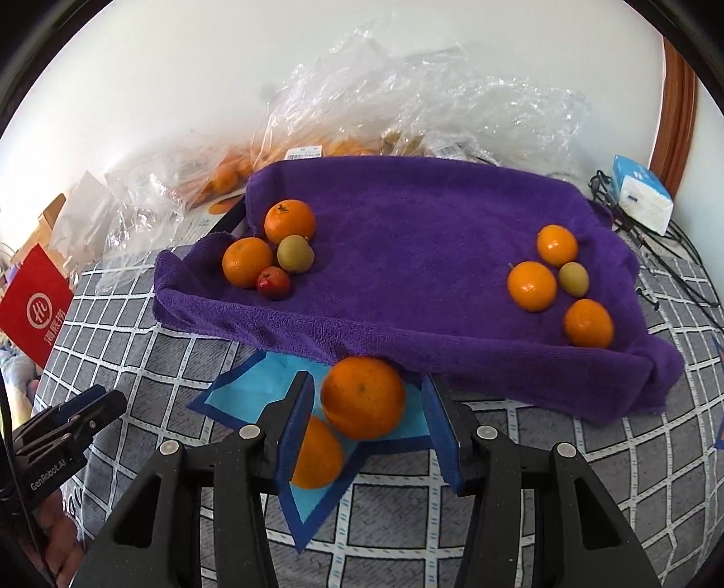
- How far is the purple towel seen at column 416, row 235 from me, looking through this camera? Report lengths in mm. Number only.
= 214
- Which is closest to the camera between the spot at column 495, row 363 and the spot at column 233, row 488?
= spot at column 233, row 488
- What's the range from the camera to the spot at column 188, row 119? Report lengths in mm. Number only.
= 326
- Say the depth of the spot at column 476, row 251. Report lengths in mm. Number only.
= 198
